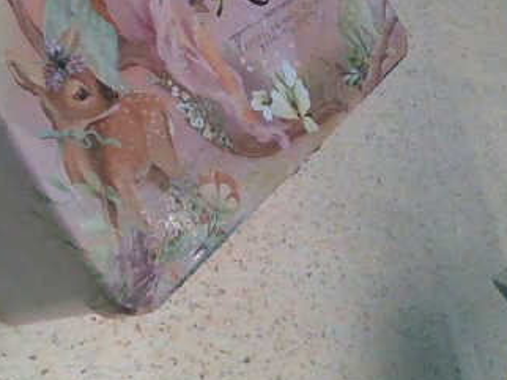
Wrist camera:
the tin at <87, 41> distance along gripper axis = 0.120 m
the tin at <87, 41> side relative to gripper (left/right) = left
